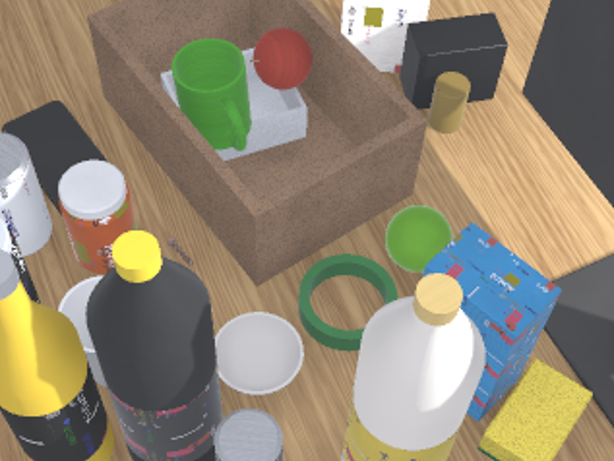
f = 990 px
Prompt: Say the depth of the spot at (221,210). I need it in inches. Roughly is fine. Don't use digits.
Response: Thirty-eight inches.

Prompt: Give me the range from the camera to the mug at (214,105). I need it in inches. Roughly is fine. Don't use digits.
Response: Thirty-eight inches.

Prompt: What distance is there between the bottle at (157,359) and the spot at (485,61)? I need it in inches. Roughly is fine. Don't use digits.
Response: Twenty-two inches.

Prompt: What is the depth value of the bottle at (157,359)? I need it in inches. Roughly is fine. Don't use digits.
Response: Twenty-seven inches.

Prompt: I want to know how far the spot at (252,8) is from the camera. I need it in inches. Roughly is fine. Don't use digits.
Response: Forty-five inches.

